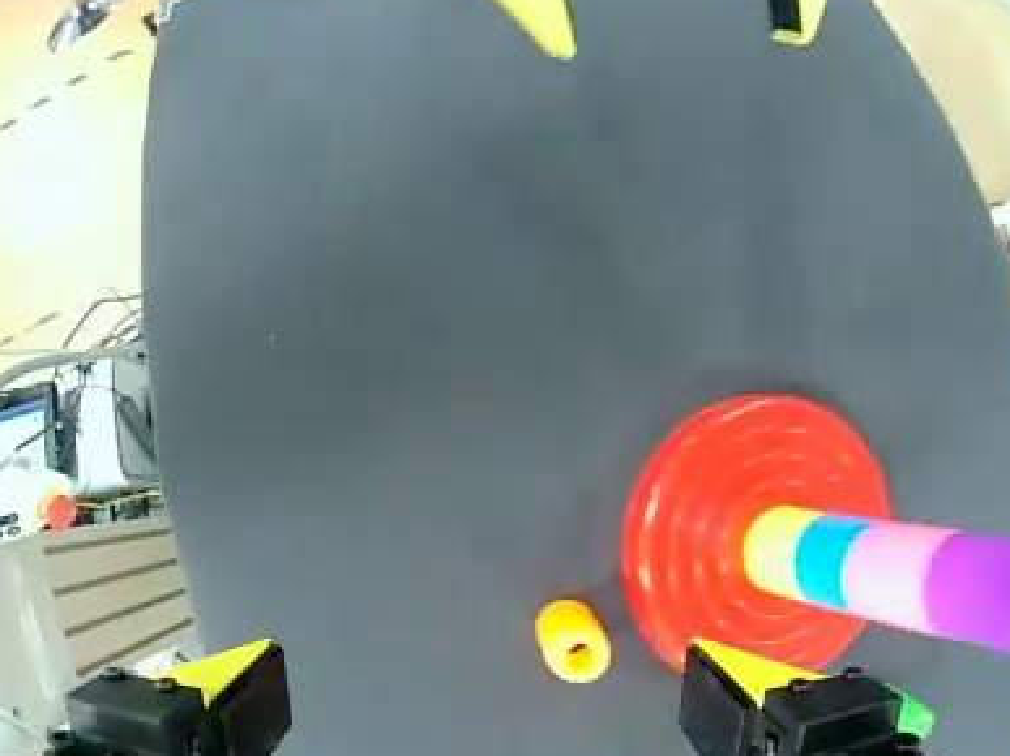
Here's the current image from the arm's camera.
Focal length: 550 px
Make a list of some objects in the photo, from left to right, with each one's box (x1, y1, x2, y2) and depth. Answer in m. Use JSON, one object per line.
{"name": "yellow cylinder", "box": [535, 597, 611, 683], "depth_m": 0.237}
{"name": "red plastic plate", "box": [621, 394, 893, 670], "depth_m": 0.272}
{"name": "yellow cylinder", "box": [744, 506, 819, 600], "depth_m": 0.248}

